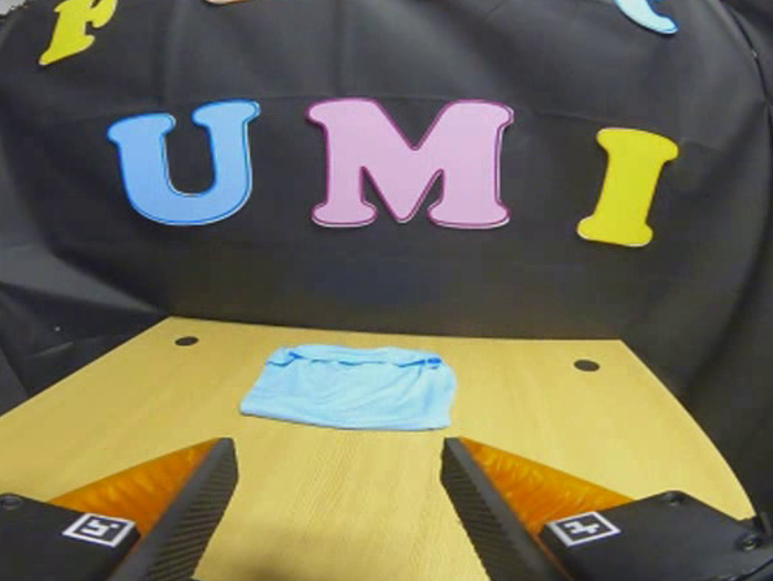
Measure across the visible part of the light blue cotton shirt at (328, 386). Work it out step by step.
Real size ≈ 36.6 cm
Endpoints: (254, 385), (455, 389)
Apparent size = √((455 − 254)² + (389 − 385)²) = 201 px
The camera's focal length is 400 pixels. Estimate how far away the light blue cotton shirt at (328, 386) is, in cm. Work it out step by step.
Depth = focal length × real size ÷ apparent size = 400 × 36.6 ÷ 201 = 72.8 cm
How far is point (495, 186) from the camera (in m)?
0.66
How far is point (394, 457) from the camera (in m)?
0.51
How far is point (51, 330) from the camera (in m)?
0.86
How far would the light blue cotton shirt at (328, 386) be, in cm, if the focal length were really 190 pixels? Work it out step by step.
Depth = focal length × real size ÷ apparent size = 190 × 36.6 ÷ 201 = 34.6 cm
